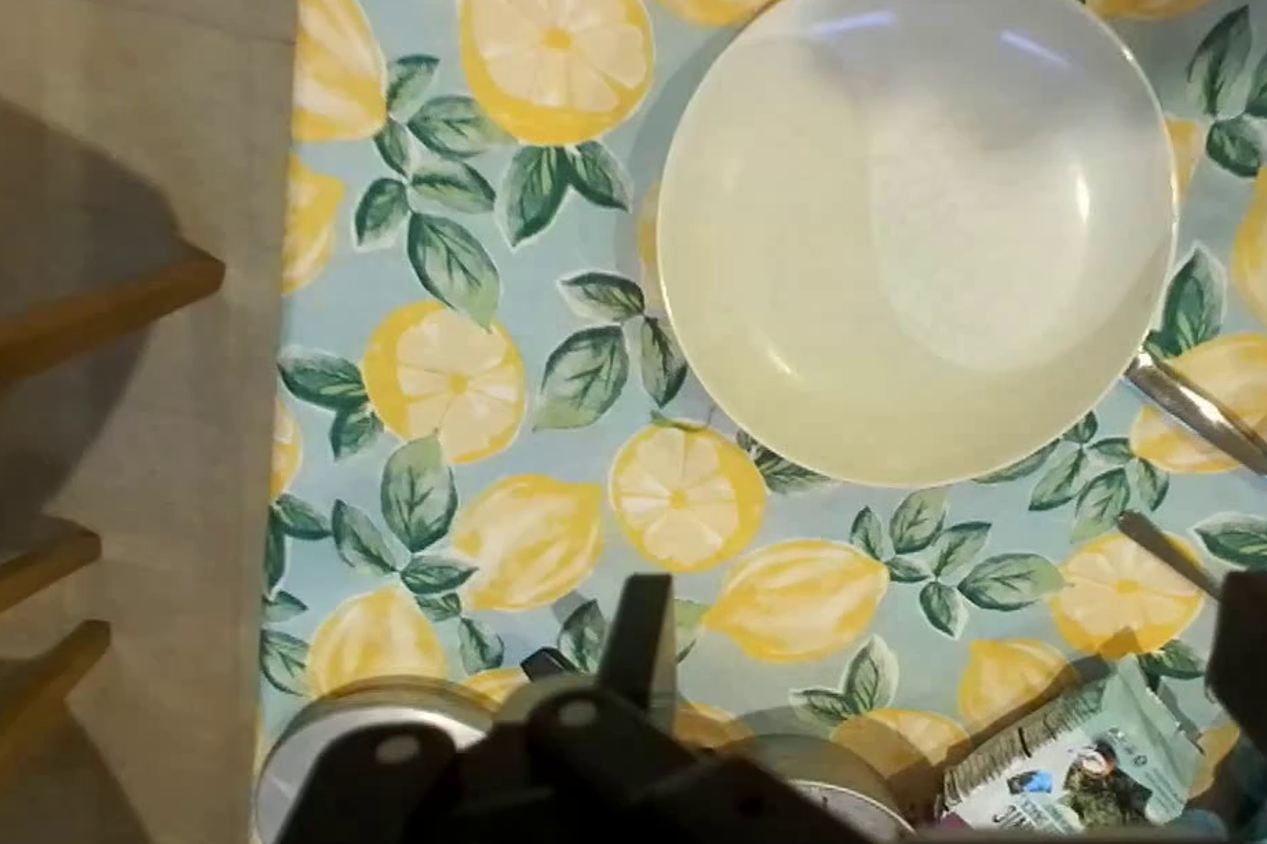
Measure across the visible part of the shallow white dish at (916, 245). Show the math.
Physical size ~ 21.7 cm
Opposite edges: (657, 235), (1178, 235)
Size in pixels = 1178 - 657 = 521 px
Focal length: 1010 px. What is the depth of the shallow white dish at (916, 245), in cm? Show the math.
Distance from the camera = focal length * physical size / size in pixels = 1010 * 21.7 / 521 = 42.1 cm
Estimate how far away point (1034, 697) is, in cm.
53.9
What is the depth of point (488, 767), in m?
0.11
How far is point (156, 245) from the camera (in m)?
1.20
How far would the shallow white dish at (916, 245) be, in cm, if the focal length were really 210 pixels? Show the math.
Distance from the camera = focal length * physical size / size in pixels = 210 * 21.7 / 521 = 8.7 cm
